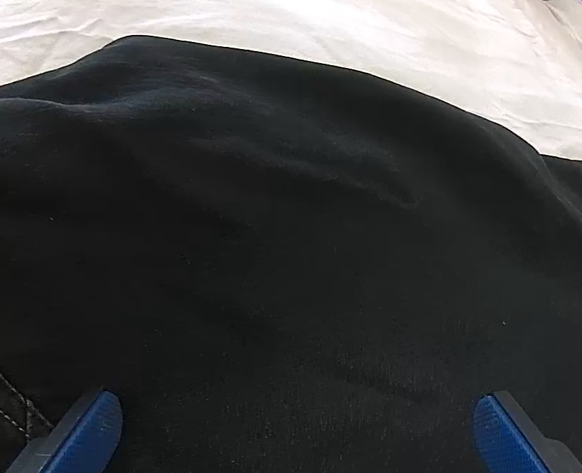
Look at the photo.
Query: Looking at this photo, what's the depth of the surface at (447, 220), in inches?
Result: roughly 8.4 inches
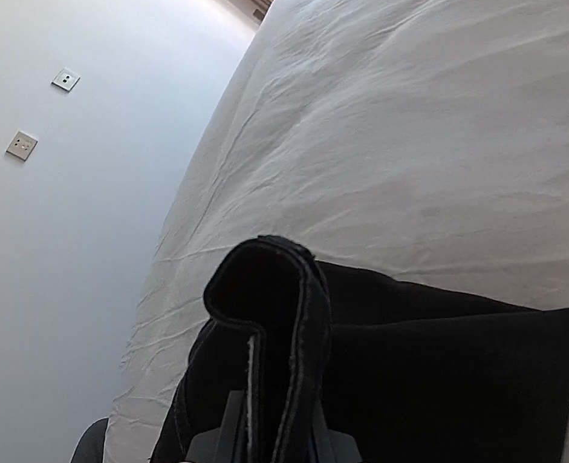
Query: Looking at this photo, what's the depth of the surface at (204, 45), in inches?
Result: roughly 74.8 inches
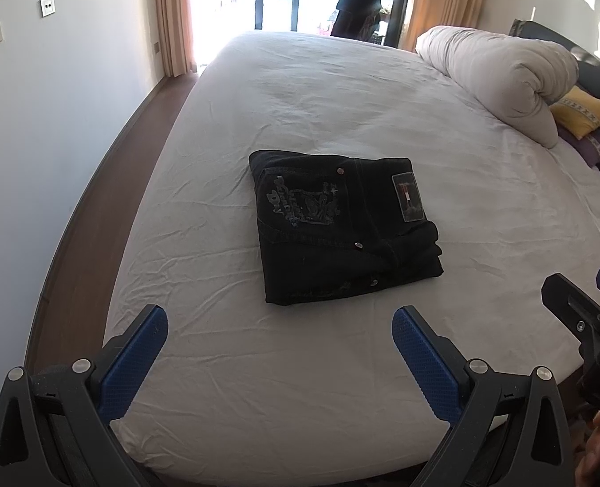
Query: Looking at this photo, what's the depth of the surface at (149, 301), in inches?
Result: roughly 12.2 inches
